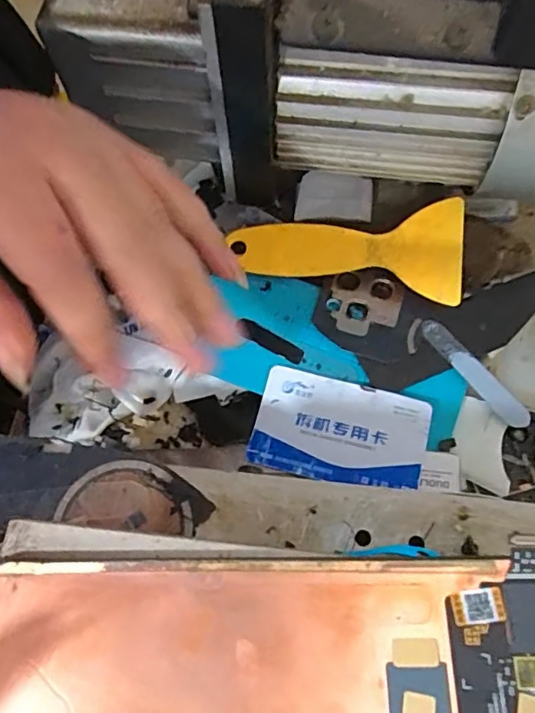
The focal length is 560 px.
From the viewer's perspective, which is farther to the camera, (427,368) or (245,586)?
(427,368)

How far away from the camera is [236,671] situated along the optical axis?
0.143 meters

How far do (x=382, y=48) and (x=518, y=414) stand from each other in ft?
0.616

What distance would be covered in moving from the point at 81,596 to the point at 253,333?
18.3 cm

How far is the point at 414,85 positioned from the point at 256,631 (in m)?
0.232

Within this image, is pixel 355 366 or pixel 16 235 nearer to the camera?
pixel 16 235

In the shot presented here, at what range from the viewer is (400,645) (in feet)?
0.471

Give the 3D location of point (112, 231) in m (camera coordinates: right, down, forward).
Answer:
(-0.054, -0.043, 0.193)

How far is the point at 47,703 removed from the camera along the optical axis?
0.141 m

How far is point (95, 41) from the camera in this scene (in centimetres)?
25.0

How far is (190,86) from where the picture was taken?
0.258 meters

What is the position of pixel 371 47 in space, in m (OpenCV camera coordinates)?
(0.045, -0.133, 0.240)

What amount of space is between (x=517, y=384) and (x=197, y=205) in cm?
18.5

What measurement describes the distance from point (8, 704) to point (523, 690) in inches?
5.13

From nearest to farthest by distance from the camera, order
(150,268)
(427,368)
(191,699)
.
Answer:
(191,699)
(150,268)
(427,368)

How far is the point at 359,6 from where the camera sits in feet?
0.761

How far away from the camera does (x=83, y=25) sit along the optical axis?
0.246m

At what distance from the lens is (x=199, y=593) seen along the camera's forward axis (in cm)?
15.0

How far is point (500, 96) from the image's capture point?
24.9cm

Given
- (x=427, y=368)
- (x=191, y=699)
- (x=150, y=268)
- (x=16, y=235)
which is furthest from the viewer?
(x=427, y=368)

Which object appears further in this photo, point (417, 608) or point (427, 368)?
point (427, 368)

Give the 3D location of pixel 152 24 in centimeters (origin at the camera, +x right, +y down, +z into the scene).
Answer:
(-5.0, -14.3, 24.0)

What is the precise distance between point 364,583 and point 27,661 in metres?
0.091
